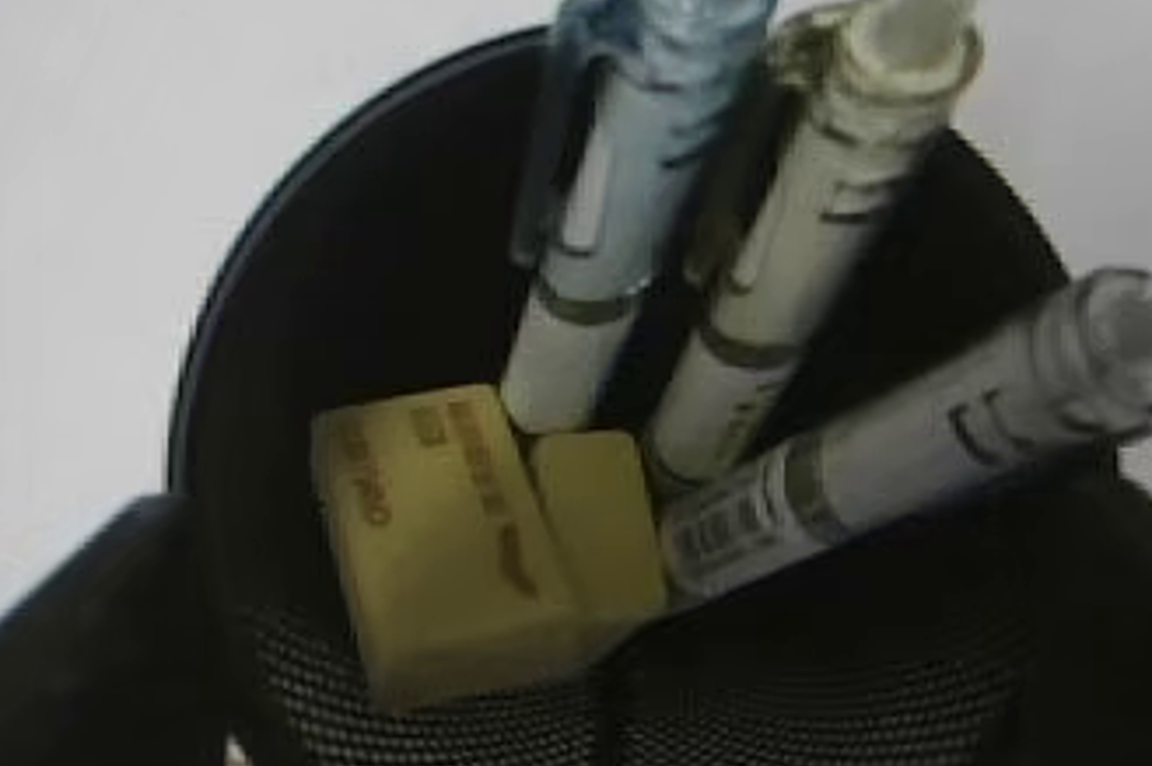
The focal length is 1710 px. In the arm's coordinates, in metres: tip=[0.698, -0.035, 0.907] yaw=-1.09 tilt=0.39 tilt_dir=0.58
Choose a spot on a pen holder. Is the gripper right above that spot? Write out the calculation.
Pen holder: pixel (779, 753)
Spot straight below the gripper: (648, 462)
Offset right in the image ≈ 0.013 m
Offset up in the image ≈ -0.026 m
Image right, in the arm's axes = (cos(yaw), sin(yaw)) = (cos(-1.09), sin(-1.09)) = (0.462, -0.887)
Image up, in the arm's axes = (-sin(yaw), cos(yaw)) = (0.887, 0.462)
Move = offset right × image right + offset up × image up = 0.013 × (0.462, -0.887) + (-0.026) × (0.887, 0.462) = (-0.017, -0.024) m
New position = tip + move = (0.698, -0.035) + (-0.017, -0.024) = (0.681, -0.059) m
Distance to move = √((-0.017)² + (-0.024)²) = 0.029 m
Lined up (within 0.02 m)? 0.029 ≥ 0.02, so no
